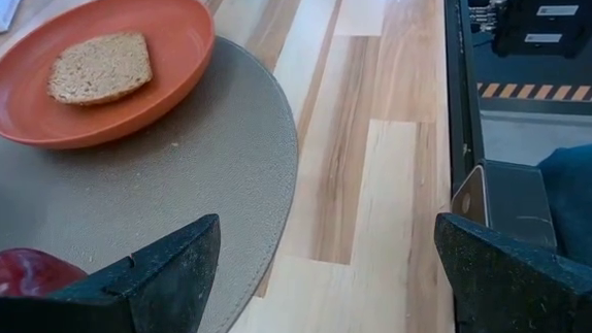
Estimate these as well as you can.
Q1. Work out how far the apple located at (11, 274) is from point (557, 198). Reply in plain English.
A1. approx 602 millimeters

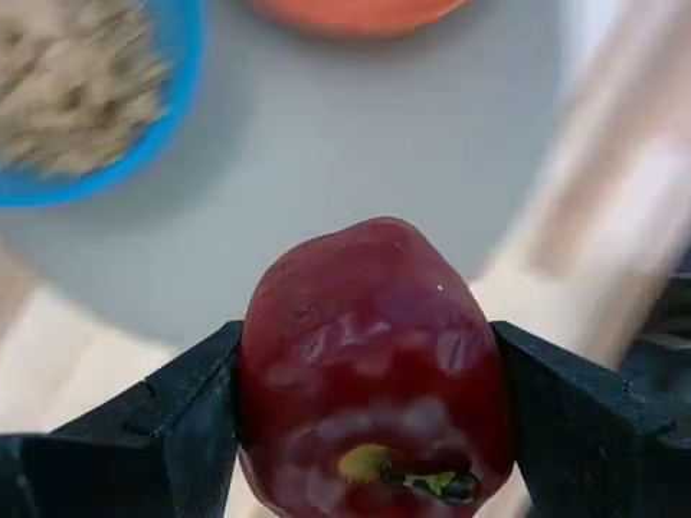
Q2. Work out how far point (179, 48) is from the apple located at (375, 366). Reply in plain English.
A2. approx 231 millimeters

